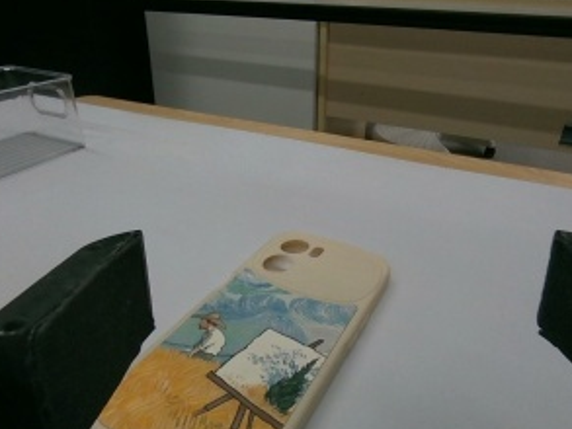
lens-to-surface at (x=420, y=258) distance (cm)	27.6
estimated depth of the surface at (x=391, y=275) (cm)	26.1
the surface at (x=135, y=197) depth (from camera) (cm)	35.7
